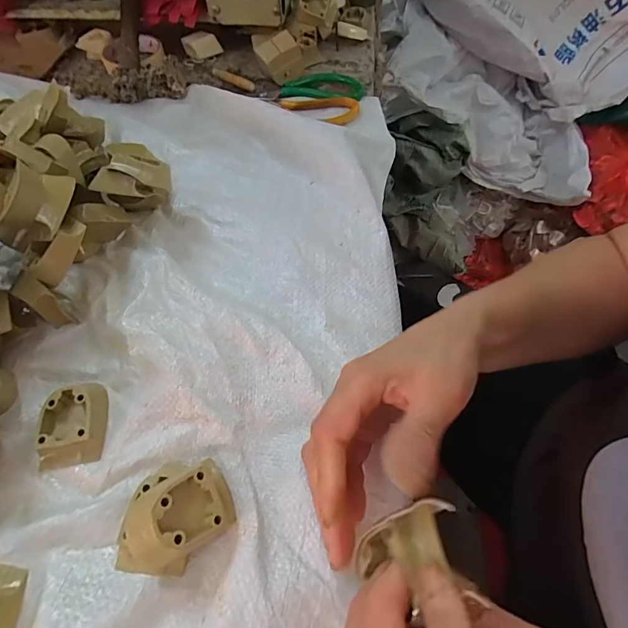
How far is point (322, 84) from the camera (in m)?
0.508
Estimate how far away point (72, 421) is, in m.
0.274
